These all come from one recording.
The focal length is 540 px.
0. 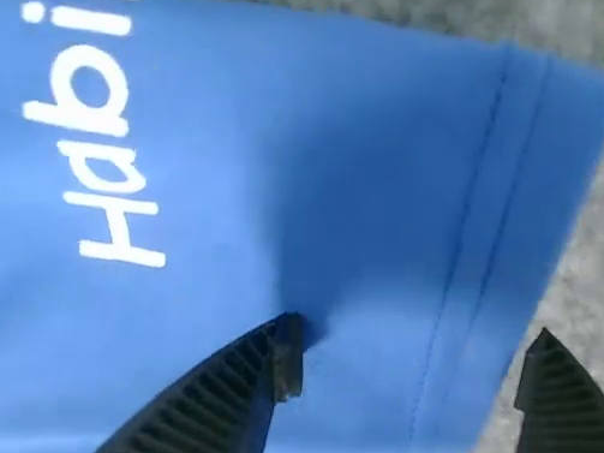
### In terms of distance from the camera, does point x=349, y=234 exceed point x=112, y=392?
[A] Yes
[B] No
B

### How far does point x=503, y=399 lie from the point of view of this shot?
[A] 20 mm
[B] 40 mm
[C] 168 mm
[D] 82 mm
C

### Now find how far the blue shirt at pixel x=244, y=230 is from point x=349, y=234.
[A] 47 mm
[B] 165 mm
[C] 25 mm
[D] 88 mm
C

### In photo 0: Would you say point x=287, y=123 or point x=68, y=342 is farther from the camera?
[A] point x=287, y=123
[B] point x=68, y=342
B

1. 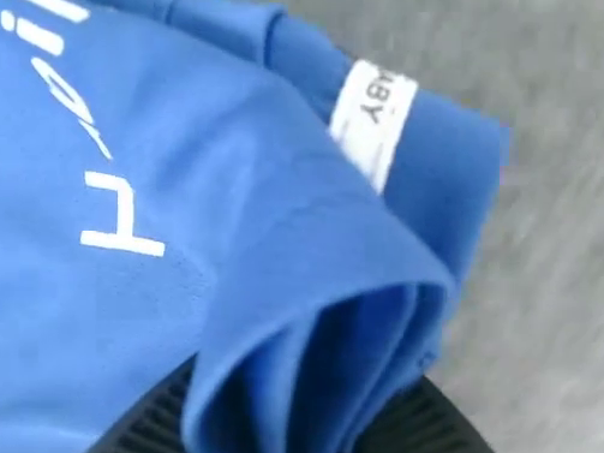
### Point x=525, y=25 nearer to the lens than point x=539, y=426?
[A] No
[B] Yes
B

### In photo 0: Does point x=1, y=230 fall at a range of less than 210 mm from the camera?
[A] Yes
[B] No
A

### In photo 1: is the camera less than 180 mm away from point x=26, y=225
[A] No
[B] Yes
B

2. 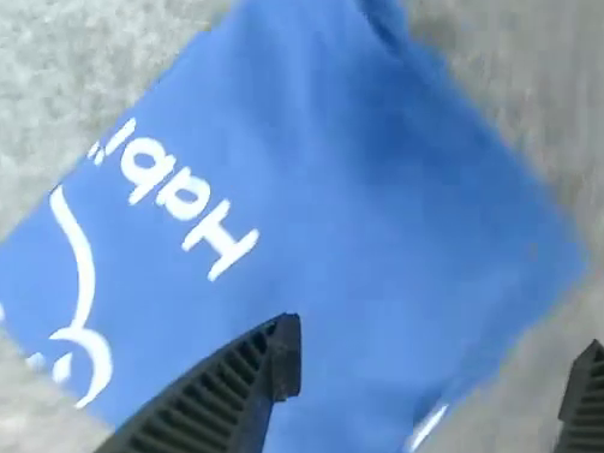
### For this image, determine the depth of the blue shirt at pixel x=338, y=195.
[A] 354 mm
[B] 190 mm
B

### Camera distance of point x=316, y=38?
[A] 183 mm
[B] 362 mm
A

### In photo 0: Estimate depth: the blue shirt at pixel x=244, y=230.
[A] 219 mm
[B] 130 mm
B

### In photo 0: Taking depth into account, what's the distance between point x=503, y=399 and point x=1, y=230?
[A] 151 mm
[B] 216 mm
A

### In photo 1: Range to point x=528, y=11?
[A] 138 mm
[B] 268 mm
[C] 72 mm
A

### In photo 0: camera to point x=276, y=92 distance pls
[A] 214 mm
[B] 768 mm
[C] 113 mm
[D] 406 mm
C

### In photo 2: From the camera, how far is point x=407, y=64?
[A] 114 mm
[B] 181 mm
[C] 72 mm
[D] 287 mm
B

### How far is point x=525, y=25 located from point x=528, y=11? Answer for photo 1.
3 mm.

